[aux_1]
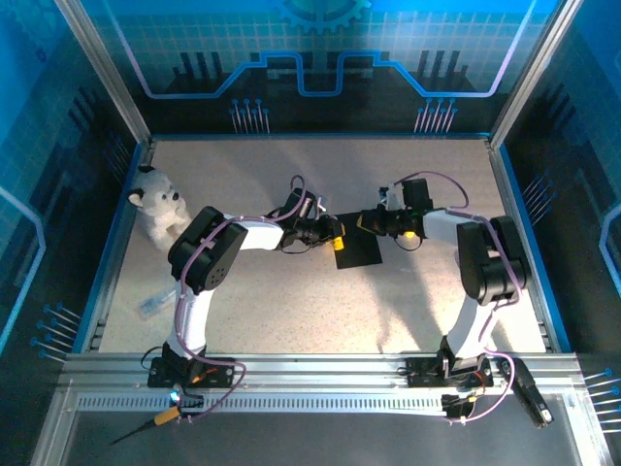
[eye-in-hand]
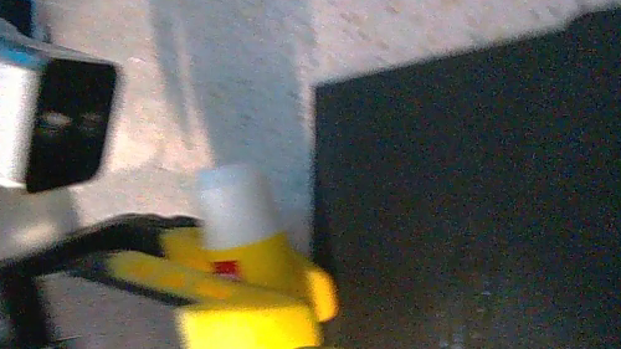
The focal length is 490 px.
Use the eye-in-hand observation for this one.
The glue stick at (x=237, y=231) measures 2.3 centimetres across.
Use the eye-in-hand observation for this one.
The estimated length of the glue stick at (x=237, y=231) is 3.8 centimetres.
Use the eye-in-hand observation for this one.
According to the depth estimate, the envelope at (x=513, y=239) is 11.8 centimetres from the camera.
